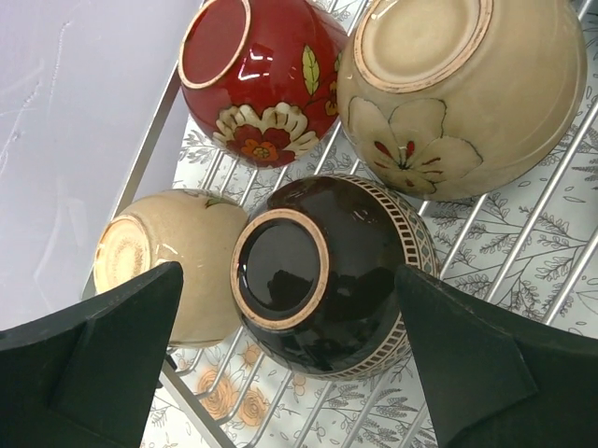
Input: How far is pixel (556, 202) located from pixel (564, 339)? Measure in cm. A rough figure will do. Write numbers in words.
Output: Fifteen centimetres.
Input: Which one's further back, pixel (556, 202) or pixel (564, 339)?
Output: Pixel (556, 202).
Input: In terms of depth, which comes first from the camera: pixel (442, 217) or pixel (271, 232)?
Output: Pixel (271, 232).
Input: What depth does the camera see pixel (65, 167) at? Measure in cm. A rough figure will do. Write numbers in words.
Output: Thirty-four centimetres.
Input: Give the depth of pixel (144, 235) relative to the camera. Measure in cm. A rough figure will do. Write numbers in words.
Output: Twenty-one centimetres.
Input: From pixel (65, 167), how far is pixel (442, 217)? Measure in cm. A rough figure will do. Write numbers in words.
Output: Thirty-three centimetres.
